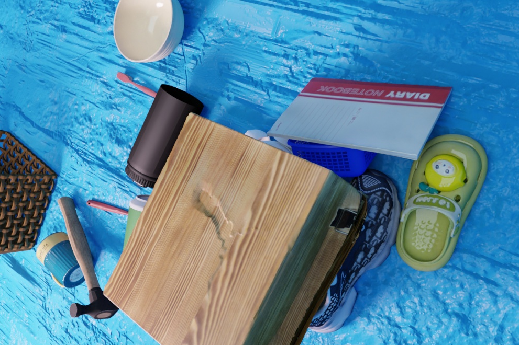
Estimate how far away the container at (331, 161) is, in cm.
69.5
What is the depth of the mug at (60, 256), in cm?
108.0
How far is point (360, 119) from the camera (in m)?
0.658
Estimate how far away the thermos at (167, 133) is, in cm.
89.7
